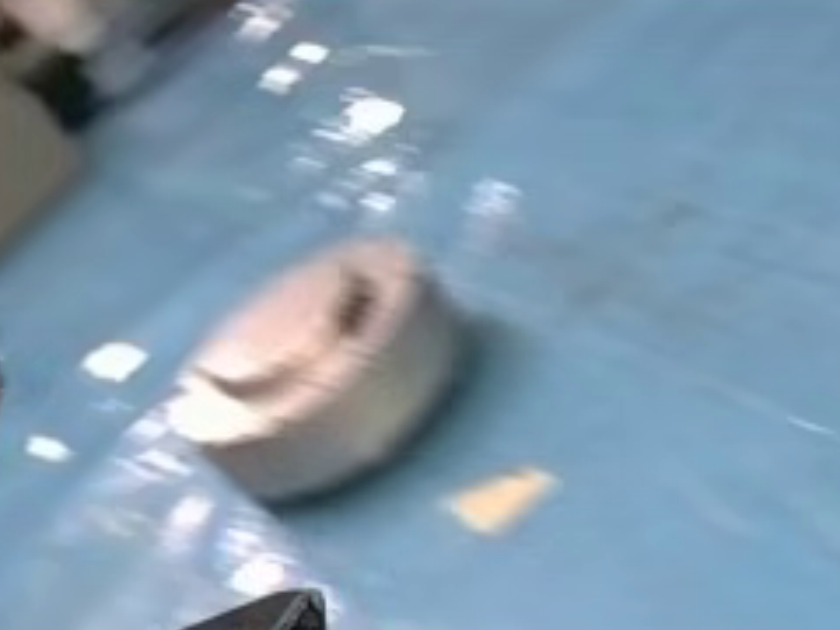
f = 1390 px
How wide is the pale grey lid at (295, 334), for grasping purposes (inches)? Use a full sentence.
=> The real width of the pale grey lid at (295, 334) is roughly 3.4 in.
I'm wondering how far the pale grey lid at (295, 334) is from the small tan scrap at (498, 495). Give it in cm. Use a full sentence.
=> Measured point to point, the small tan scrap at (498, 495) and the pale grey lid at (295, 334) are 9.0 cm apart.
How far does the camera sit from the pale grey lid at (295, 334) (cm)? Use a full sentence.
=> The estimated depth of the pale grey lid at (295, 334) from the camera is 41.7 cm.
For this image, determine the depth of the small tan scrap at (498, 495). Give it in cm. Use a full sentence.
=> Measured from the camera, the small tan scrap at (498, 495) is 36.9 cm away.
